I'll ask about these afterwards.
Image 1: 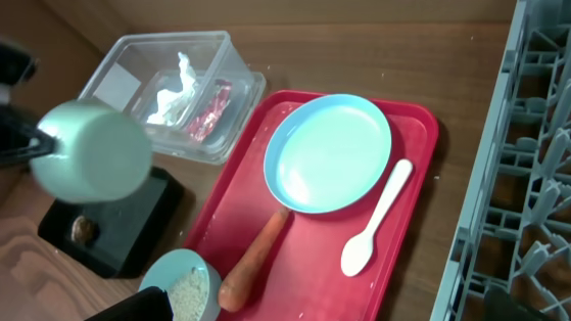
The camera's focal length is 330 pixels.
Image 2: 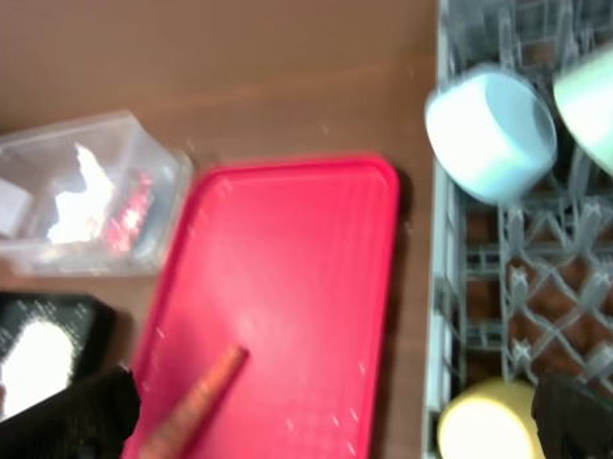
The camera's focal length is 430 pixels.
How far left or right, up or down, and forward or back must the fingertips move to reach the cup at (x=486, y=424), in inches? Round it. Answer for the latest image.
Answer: right 4, then down 6, then forward 5
